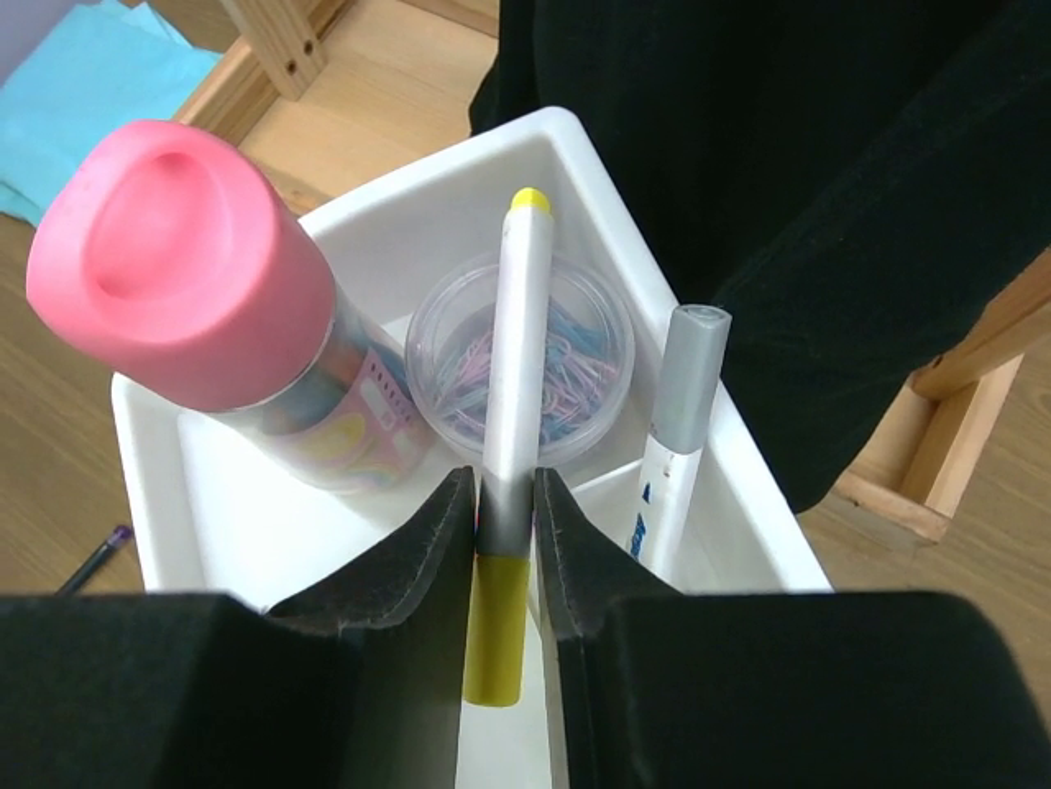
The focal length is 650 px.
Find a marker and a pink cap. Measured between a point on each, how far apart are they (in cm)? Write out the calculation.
Marker: at (698, 329), depth ≈ 12.9 cm
Pink cap: at (173, 270), depth ≈ 9.7 cm
Offset in the image plane ≈ 8.8 cm
Depth offset = 12.9 - 9.7 = 3.2 cm
Total distance = √(offset in the image plane² + depth offset²) = √(8.8² + 3.2²) = 9.4 cm
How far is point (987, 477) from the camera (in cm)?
38.8
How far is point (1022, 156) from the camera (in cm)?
8.8
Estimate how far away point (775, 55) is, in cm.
14.1
